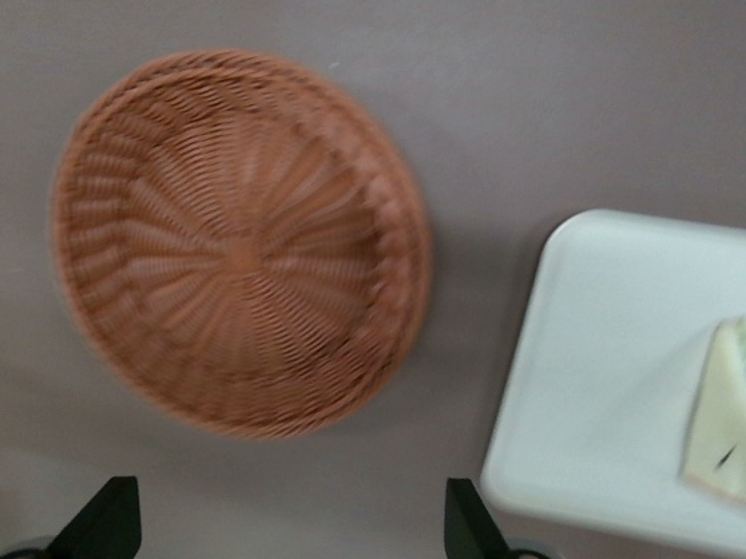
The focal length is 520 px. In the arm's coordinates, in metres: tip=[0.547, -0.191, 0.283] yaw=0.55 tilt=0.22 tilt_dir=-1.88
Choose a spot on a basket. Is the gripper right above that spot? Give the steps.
Basket: at (241, 229)
Going straight down, the gripper lands at: (373, 282)
Error right in the image ≈ -0.108 m
Error up in the image ≈ 0.039 m
Image right, in the arm's axes = (cos(yaw), sin(yaw)) = (cos(0.55), sin(0.55)) = (0.853, 0.523)
Image up, in the arm's axes = (-sin(yaw), cos(yaw)) = (-0.523, 0.853)
Move = error right × image right + error up × image up = -0.108 × (0.853, 0.523) + 0.039 × (-0.523, 0.853) = (-0.113, -0.023) m
Target = tip + move = (0.547, -0.191) + (-0.113, -0.023) = (0.434, -0.214) m
Distance to move = √((-0.113)² + (-0.023)²) = 0.115 m
Lined up (within 0.02 m)? 0.115 ≥ 0.02, so no
